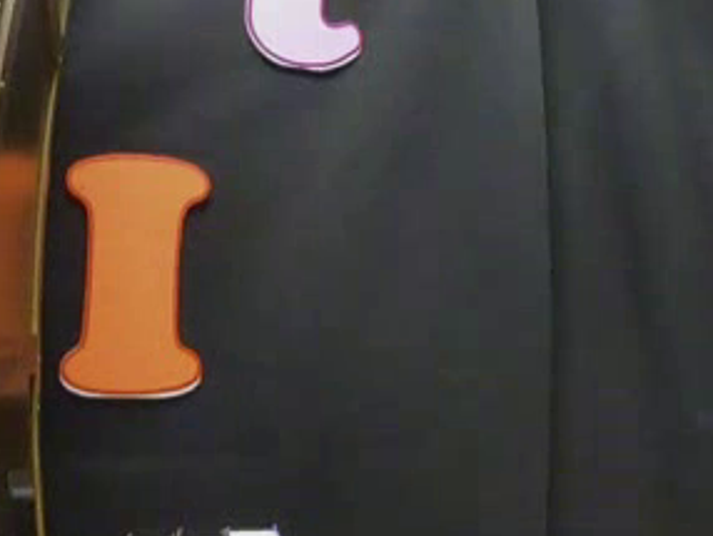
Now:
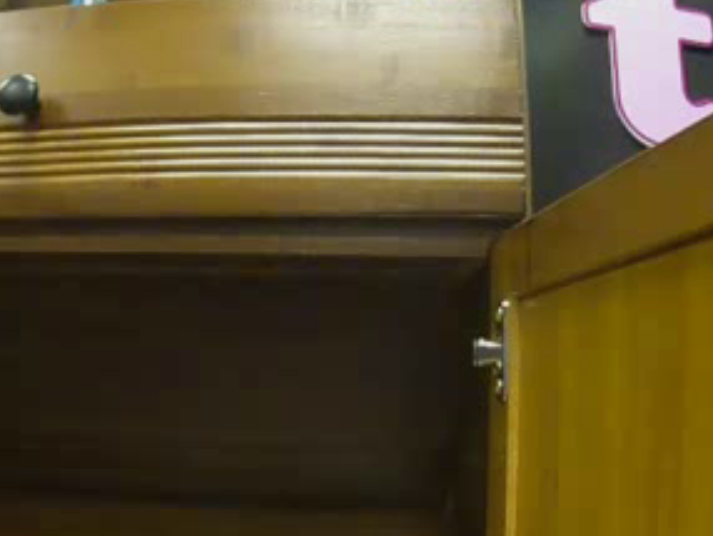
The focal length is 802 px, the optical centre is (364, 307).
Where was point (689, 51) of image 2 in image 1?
out of view
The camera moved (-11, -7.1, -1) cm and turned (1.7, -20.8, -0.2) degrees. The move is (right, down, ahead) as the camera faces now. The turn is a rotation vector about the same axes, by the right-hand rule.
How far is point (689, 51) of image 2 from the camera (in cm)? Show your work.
Match in image 1: out of view, so can't triangulate
Depth: about 87.1 cm
